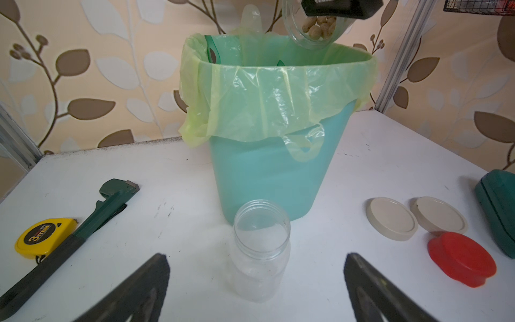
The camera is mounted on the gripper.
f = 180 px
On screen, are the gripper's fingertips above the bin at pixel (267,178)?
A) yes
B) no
B

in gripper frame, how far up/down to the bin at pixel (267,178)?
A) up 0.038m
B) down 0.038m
B

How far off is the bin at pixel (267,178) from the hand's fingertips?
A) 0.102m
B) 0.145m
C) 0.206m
B

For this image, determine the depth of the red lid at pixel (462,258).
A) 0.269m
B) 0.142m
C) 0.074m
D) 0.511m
A

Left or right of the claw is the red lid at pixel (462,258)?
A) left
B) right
B

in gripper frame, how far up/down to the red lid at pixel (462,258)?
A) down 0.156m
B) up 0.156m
A

